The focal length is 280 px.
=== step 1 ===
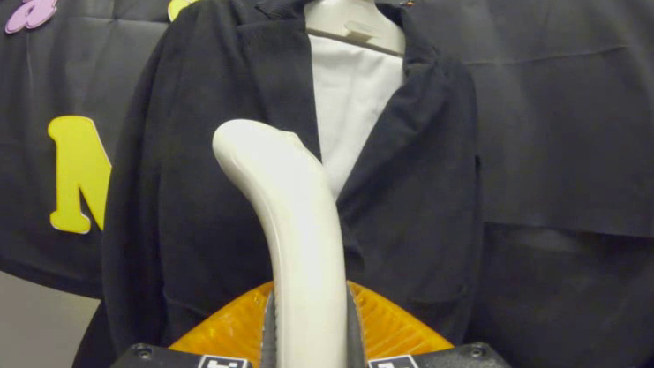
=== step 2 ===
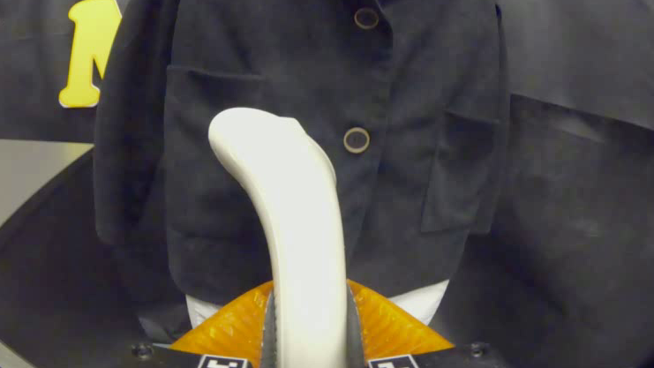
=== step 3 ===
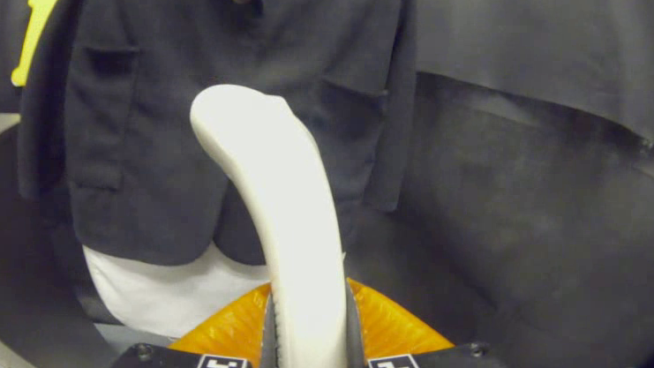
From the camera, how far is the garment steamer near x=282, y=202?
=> 111 mm
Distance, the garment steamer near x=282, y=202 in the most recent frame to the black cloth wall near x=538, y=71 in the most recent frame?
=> 401 mm
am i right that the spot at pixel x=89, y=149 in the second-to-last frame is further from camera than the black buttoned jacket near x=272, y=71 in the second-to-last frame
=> yep
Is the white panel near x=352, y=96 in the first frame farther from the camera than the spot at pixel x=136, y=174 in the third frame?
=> yep
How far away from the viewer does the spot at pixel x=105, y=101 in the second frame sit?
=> 161 mm
